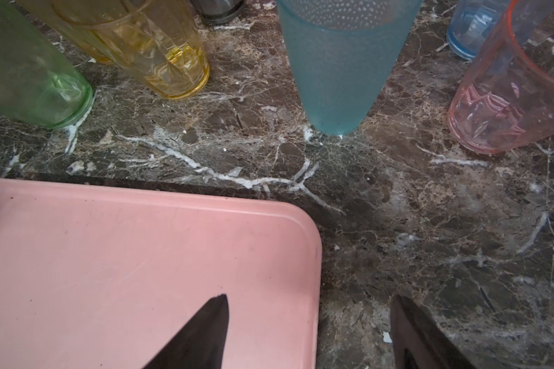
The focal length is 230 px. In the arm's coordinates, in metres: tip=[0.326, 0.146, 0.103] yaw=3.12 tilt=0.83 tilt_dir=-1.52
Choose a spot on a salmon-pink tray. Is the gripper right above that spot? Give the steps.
Salmon-pink tray: pixel (105, 263)
Where the gripper would land: (313, 293)
Gap right in the picture ~ -0.172 m
Gap up in the picture ~ 0.021 m
Picture right, in the arm's axes = (cos(yaw), sin(yaw)) = (cos(3.12), sin(3.12)) = (-1.000, 0.022)
Picture up, in the arm's axes = (-sin(yaw), cos(yaw)) = (-0.022, -1.000)
Move = gap right * picture right + gap up * picture up = -0.172 * (-1.000, 0.022) + 0.021 * (-0.022, -1.000) = (0.172, -0.025) m
Target = tip + move = (0.326, 0.146) + (0.172, -0.025) = (0.498, 0.121) m
Length of the move = sqrt(0.172**2 + (-0.025)**2) = 0.174 m
Lined up (within 0.02 m)? 0.174 >= 0.02, so no
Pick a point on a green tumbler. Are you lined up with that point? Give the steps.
Green tumbler: pixel (36, 89)
Where the gripper would land: (313, 293)
Gap right in the picture ~ -0.232 m
Gap up in the picture ~ 0.153 m
Picture right, in the arm's axes = (cos(yaw), sin(yaw)) = (cos(3.12), sin(3.12)) = (-1.000, 0.022)
Picture up, in the arm's axes = (-sin(yaw), cos(yaw)) = (-0.022, -1.000)
Move = gap right * picture right + gap up * picture up = -0.232 * (-1.000, 0.022) + 0.153 * (-0.022, -1.000) = (0.229, -0.158) m
Target = tip + move = (0.326, 0.146) + (0.229, -0.158) = (0.555, -0.012) m
Length of the move = sqrt(0.229**2 + (-0.158)**2) = 0.278 m
Lined up (within 0.02 m)? 0.278 >= 0.02, so no
